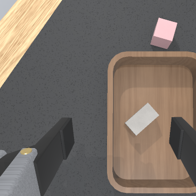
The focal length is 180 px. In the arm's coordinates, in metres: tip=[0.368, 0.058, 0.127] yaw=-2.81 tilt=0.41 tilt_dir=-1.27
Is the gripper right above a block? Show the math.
Block: pixel (141, 118)
Going straight down, the gripper lands at: (120, 126)
Error right in the image ≈ 0.030 m
Error up in the image ≈ 0.011 m
Image right, in the arm's axes = (cos(yaw), sin(yaw)) = (cos(-2.81), sin(-2.81)) = (-0.946, -0.326)
Image up, in the arm's axes = (-sin(yaw), cos(yaw)) = (0.326, -0.946)
Move = error right * image right + error up * image up = 0.030 * (-0.946, -0.326) + 0.011 * (0.326, -0.946) = (-0.025, -0.020) m
Target = tip + move = (0.368, 0.058) + (-0.025, -0.020) = (0.343, 0.038) m
Distance to move = sqrt((-0.025)^2 + (-0.020)^2) = 0.032 m
Lined up (within 0.02 m)? 0.032 >= 0.02, so no
